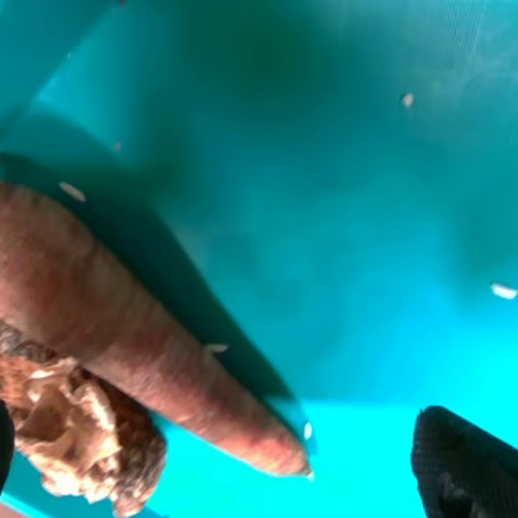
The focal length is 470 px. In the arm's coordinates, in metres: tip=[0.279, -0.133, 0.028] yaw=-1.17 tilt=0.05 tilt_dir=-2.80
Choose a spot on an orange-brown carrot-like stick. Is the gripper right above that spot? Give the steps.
Orange-brown carrot-like stick: at (6, 243)
Where the gripper would land: (211, 340)
Error right in the picture ≈ -0.038 m
Error up in the picture ≈ 0.035 m
Picture right, in the arm's axes = (cos(yaw), sin(yaw)) = (cos(-1.17), sin(-1.17)) = (0.390, -0.921)
Picture up, in the arm's axes = (-sin(yaw), cos(yaw)) = (0.921, 0.390)
Move = error right × picture right + error up × picture up = -0.038 × (0.390, -0.921) + 0.035 × (0.921, 0.390) = (0.017, 0.049) m
New position = tip + move = (0.279, -0.133) + (0.017, 0.049) = (0.296, -0.084) m
Distance to move = √(0.017² + 0.049²) = 0.052 m
Lined up (within 0.02 m)? 0.052 ≥ 0.02, so no
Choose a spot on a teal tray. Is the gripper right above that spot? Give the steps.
Teal tray: at (320, 213)
Where the gripper would land: (211, 340)
Error right in the picture ≈ 0.025 m
Error up in the picture ≈ 0.032 m
Picture right, in the arm's axes = (cos(yaw), sin(yaw)) = (cos(-1.17), sin(-1.17)) = (0.390, -0.921)
Picture up, in the arm's axes = (-sin(yaw), cos(yaw)) = (0.921, 0.390)
Move = error right × picture right + error up × picture up = 0.025 × (0.390, -0.921) + 0.032 × (0.921, 0.390) = (0.039, -0.011) m
New position = tip + move = (0.279, -0.133) + (0.039, -0.011) = (0.318, -0.144) m
Distance to move = √(0.039² + (-0.011)²) = 0.041 m
Lined up (within 0.02 m)? 0.041 ≥ 0.02, so no
